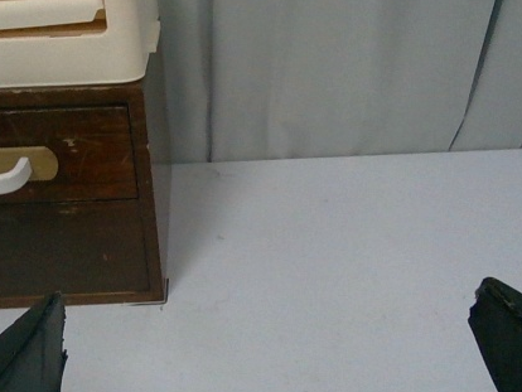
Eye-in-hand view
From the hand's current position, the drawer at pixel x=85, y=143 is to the left.
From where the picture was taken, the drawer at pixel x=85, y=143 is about 38 cm away.
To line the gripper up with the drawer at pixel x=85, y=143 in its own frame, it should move 10 cm to the left and 9 cm down.
